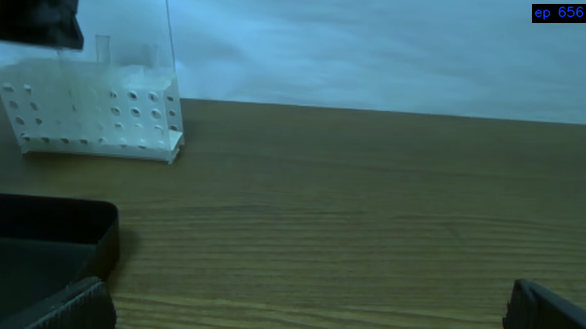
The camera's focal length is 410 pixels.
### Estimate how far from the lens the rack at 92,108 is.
435 mm.

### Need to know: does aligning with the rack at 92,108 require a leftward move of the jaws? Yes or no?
Yes.

